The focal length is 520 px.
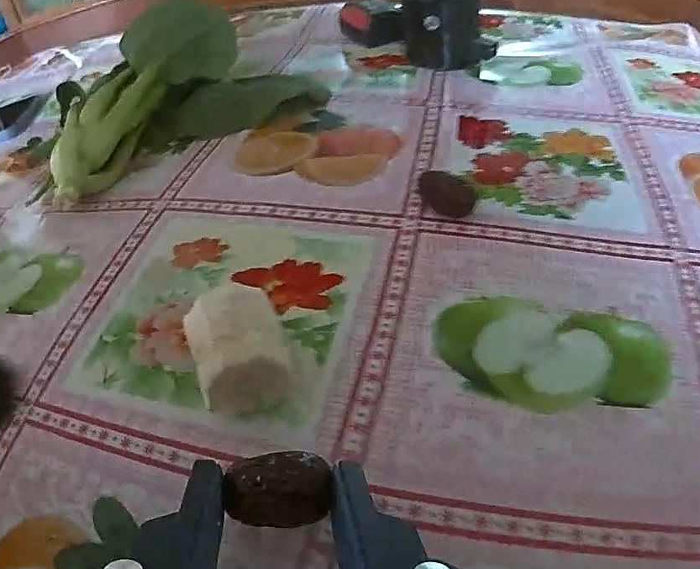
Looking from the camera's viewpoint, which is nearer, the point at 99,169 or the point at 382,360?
the point at 382,360

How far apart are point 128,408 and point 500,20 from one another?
43.3cm

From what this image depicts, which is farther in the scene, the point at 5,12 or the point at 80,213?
the point at 5,12

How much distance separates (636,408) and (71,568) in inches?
7.09

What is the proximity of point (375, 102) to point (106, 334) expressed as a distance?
20.9 centimetres

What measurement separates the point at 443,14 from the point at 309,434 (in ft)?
0.957

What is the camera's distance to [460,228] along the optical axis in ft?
0.697

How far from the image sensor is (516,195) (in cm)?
22.6

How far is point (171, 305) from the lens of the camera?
0.192 meters

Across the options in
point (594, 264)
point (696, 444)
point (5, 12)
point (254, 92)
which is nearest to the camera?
point (696, 444)

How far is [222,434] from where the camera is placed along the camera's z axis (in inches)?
5.91

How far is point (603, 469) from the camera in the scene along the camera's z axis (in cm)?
13.1

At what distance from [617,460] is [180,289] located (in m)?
0.168

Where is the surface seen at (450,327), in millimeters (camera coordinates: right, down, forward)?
(35, 14, 175)

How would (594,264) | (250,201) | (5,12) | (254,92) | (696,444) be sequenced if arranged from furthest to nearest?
(5,12), (254,92), (250,201), (594,264), (696,444)

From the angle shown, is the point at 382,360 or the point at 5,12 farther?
the point at 5,12

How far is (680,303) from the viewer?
0.560ft

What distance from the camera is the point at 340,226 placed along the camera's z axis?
0.717 ft

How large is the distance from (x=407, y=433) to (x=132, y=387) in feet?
0.309

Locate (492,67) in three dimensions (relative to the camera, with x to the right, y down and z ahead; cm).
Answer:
(10.5, -15.5, 33.7)

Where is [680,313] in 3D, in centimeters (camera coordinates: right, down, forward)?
(12.6, 0.7, 16.7)

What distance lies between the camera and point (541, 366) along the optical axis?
15.9 cm

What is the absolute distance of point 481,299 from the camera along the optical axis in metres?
0.182
